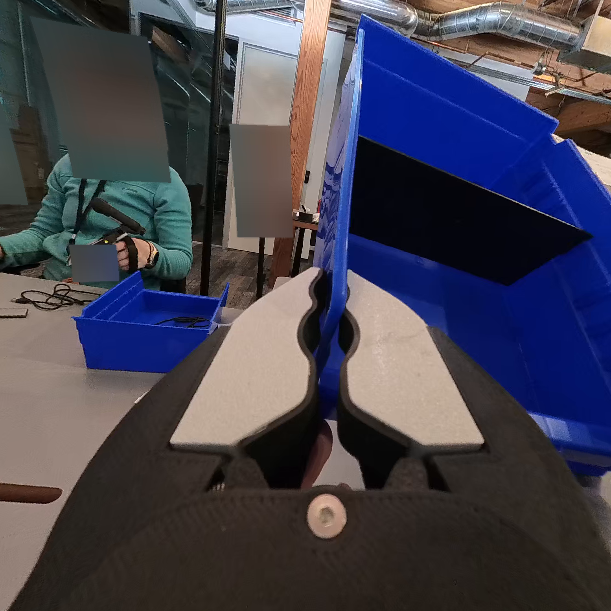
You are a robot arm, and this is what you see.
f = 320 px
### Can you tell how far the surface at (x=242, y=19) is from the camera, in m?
That's 3.420 m.

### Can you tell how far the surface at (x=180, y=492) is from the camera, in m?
That's 0.058 m.

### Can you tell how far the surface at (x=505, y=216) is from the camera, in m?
That's 0.214 m.

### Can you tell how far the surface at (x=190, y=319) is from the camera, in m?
That's 0.794 m.

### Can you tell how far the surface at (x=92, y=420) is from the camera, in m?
That's 0.485 m.

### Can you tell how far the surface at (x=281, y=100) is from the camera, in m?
That's 3.742 m.

